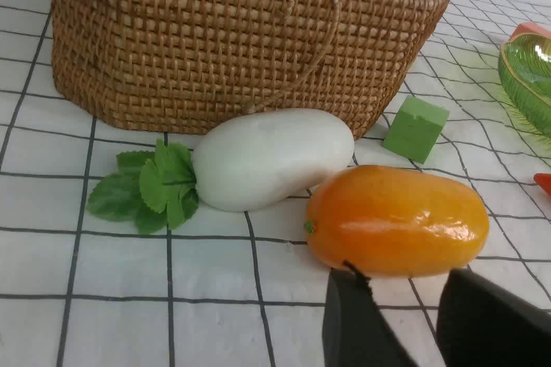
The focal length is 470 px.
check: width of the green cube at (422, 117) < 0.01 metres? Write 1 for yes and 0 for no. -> 0
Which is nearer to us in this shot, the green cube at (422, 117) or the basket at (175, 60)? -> The basket is nearer.
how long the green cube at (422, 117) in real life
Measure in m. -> That's around 0.05 metres.
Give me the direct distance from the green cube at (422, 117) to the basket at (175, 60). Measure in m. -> I'd say 0.19 metres.
